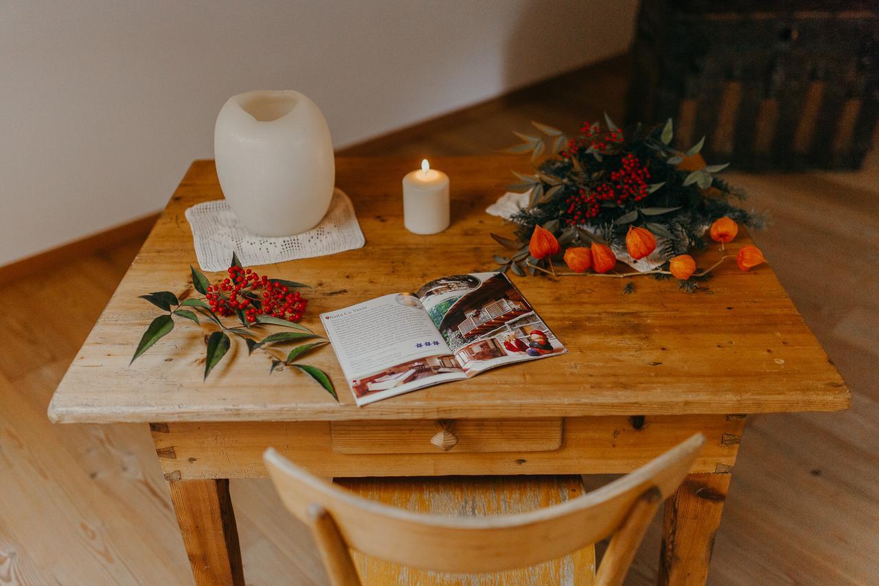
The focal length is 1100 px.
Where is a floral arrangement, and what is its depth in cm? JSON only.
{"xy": [621, 204], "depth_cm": 167.1}
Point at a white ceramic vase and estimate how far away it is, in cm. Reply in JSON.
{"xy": [275, 160], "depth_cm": 164.1}
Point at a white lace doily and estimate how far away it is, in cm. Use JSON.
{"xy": [269, 250], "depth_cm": 171.3}
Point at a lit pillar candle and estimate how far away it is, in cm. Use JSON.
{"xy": [426, 200], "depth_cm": 171.8}
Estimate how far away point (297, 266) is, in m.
1.68
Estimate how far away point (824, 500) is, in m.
2.07
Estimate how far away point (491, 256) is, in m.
1.70
